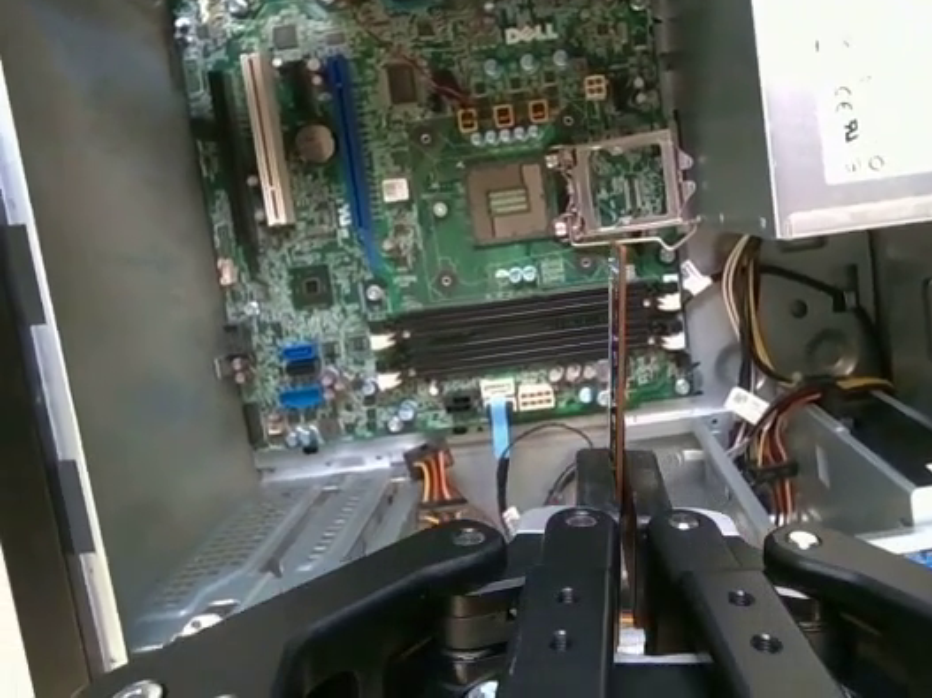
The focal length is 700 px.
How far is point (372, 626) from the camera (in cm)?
9.2
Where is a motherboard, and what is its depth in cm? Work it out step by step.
Pixel: (418, 195)
Edge pixels: (212, 227), (679, 167)
Size in the image = sqrt((679 - 212)^2 + (227 - 167)^2) = 471 px
True size ≈ 24.6 cm
Depth = focal length * true size / size in the image = 700 * 24.6 / 471 = 36.6 cm
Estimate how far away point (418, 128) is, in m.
0.36
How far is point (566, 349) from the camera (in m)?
0.37
